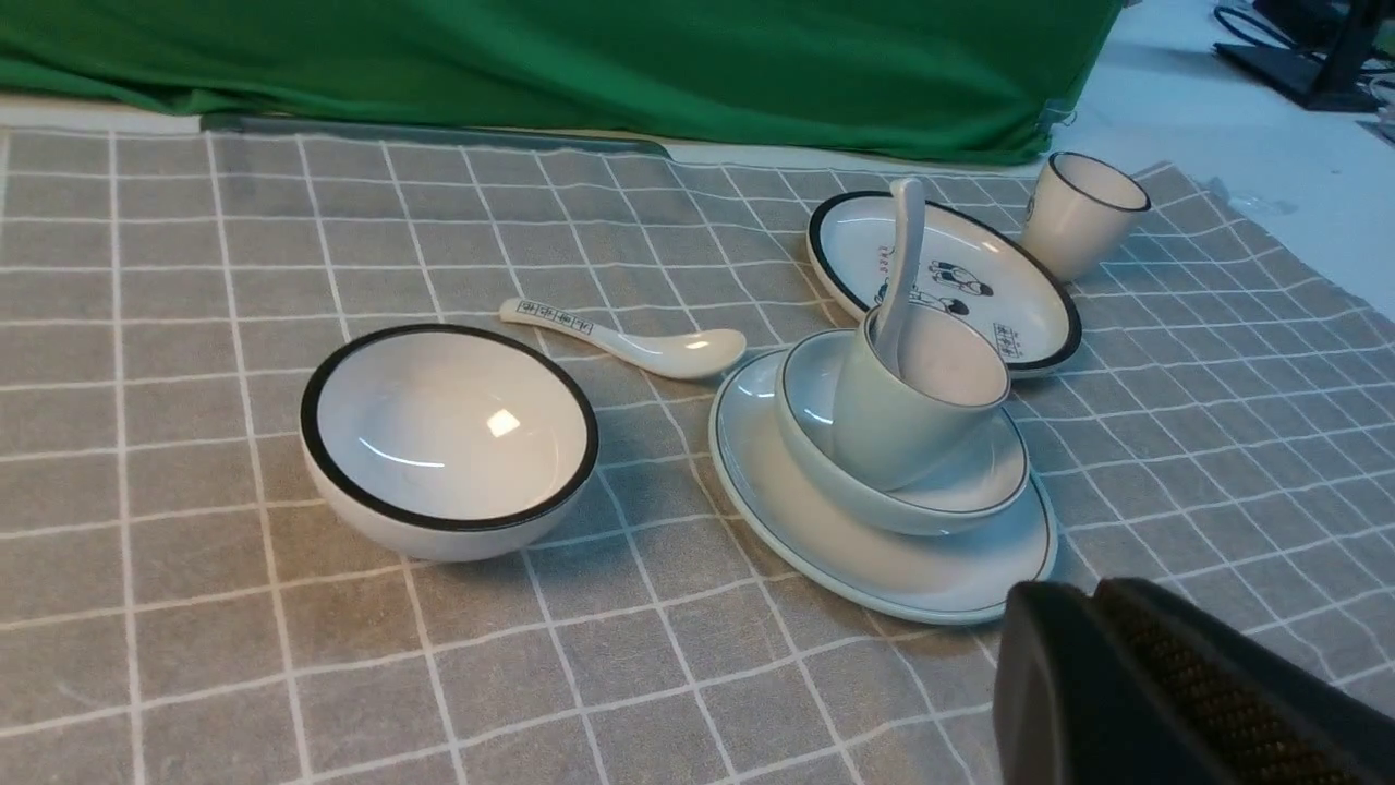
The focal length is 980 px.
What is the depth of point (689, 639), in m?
0.406
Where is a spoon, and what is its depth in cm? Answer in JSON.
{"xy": [694, 355], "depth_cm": 51.6}
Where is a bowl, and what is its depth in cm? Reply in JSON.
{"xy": [448, 418], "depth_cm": 41.6}
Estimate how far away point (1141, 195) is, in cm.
69.9
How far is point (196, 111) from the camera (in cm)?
56.2
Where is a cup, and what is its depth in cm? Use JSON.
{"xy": [1087, 203], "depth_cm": 67.3}
